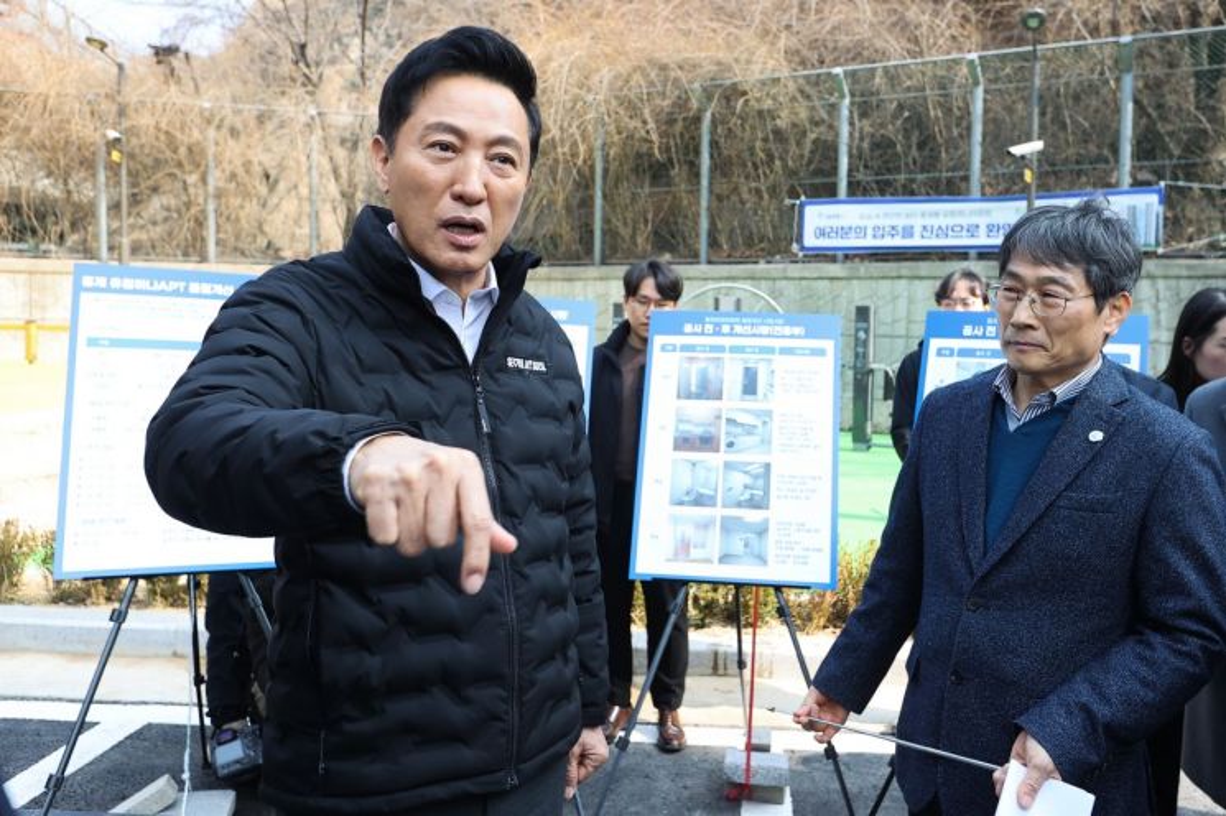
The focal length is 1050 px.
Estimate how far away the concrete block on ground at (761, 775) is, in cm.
417.6
